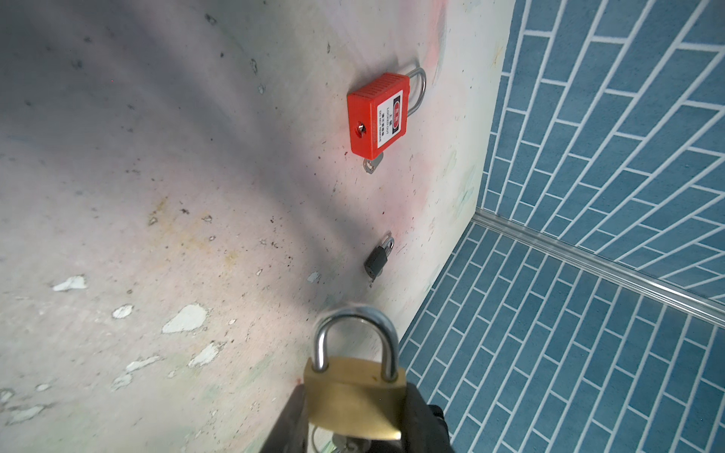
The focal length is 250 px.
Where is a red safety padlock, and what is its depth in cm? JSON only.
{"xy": [378, 112], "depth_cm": 16.7}
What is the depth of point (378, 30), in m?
0.163
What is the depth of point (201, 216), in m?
0.125
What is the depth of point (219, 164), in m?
0.121
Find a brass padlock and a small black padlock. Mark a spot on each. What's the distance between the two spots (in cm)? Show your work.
Brass padlock: at (356, 389), depth ≈ 8.4 cm
Small black padlock: at (376, 260), depth ≈ 29.5 cm
Gap across the image ≈ 3.9 cm
Depth gap = 29.5 - 8.4 = 21.1 cm
Straight-line distance = sqrt(gap across the image^2 + depth gap^2) = sqrt(3.9^2 + 21.1^2) = 21.5 cm
